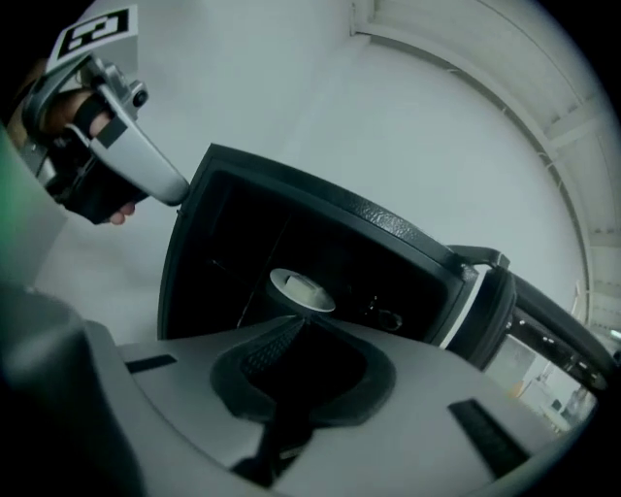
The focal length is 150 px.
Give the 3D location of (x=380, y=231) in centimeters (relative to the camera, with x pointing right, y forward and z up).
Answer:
(6.4, 12.6, 1.4)

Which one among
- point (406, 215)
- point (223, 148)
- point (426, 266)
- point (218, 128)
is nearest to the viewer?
point (426, 266)

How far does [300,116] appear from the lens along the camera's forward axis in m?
0.613

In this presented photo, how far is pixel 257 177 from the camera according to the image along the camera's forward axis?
0.479ft

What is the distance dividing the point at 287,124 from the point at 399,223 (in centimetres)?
80.1

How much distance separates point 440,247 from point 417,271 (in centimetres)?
3.3

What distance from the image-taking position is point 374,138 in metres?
0.577

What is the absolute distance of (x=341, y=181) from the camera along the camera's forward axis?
0.603 metres

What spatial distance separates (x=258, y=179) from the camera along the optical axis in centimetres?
14.6

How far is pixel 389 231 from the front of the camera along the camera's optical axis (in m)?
0.125

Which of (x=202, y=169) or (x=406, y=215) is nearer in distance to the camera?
(x=202, y=169)

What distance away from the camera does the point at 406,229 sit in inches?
4.81

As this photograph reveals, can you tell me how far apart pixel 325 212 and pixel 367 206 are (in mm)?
39

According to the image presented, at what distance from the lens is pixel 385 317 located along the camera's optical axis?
0.170 m

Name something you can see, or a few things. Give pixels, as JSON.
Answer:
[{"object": "plate", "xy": [301, 290]}]

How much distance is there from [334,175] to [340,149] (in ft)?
0.443

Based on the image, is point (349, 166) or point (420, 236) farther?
point (349, 166)

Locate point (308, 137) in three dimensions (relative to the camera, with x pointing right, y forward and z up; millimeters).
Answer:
(-11, 617, 532)
